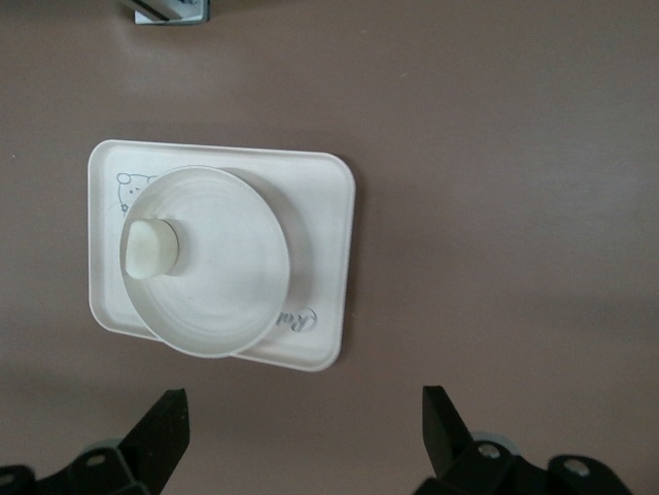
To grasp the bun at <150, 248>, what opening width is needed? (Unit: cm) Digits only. 5.2
